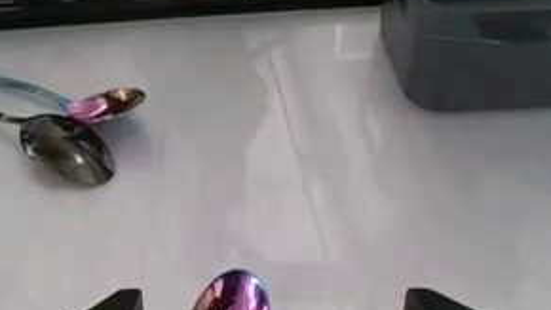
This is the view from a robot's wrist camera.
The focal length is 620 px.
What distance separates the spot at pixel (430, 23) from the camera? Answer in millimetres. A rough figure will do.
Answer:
Approximately 401 millimeters
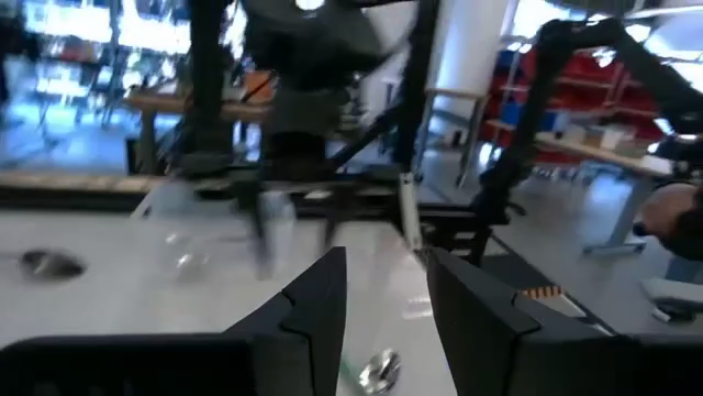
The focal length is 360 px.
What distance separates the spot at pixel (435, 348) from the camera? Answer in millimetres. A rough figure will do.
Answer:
Approximately 435 millimeters
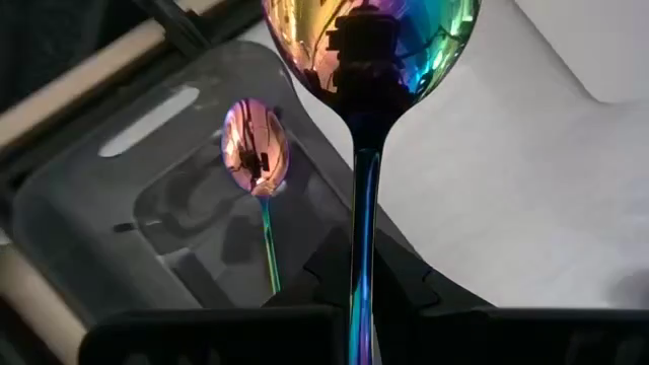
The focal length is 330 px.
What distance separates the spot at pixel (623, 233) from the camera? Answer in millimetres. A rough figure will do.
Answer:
Approximately 288 millimeters
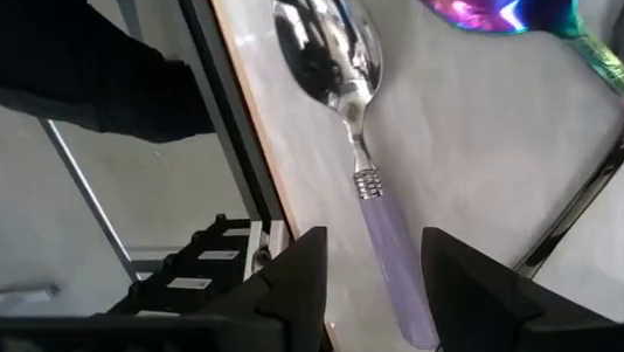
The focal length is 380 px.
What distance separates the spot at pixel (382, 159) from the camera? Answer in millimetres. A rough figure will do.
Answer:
Approximately 114 millimeters
